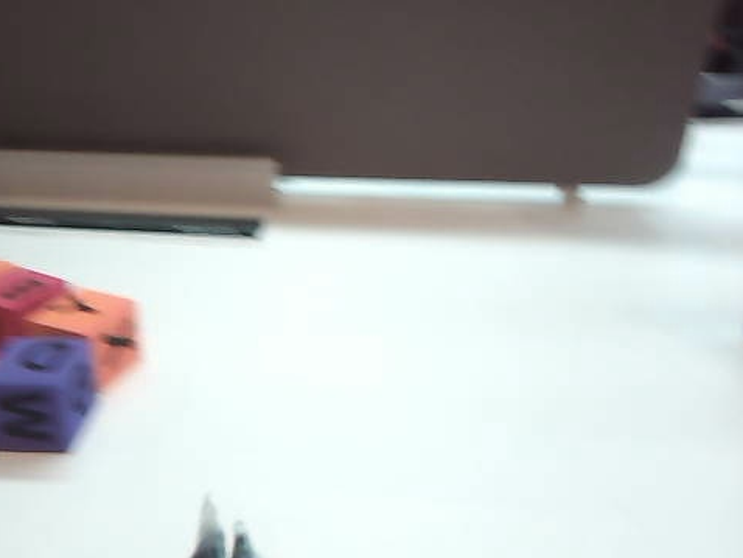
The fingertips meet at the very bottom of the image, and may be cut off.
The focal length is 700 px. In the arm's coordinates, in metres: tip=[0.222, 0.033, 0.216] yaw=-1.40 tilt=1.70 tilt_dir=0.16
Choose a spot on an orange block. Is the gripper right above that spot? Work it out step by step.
Orange block: pixel (104, 319)
Going straight down, the gripper lands: below the image
Gap right in the image ≈ -0.124 m
Gap up in the image ≈ 0.338 m
Image right, in the arm's axes = (cos(yaw), sin(yaw)) = (cos(-1.40), sin(-1.40)) = (0.170, -0.985)
Image up, in the arm's axes = (-sin(yaw), cos(yaw)) = (0.985, 0.170)
Move = gap right * image right + gap up * image up = -0.124 * (0.170, -0.985) + 0.338 * (0.985, 0.170) = (0.312, 0.180) m
Target = tip + move = (0.222, 0.033) + (0.312, 0.180) = (0.534, 0.213) m
Length of the move = sqrt(0.312^2 + 0.180^2) = 0.360 m
Lined up (within 0.02 m)? 0.360 >= 0.02, so no
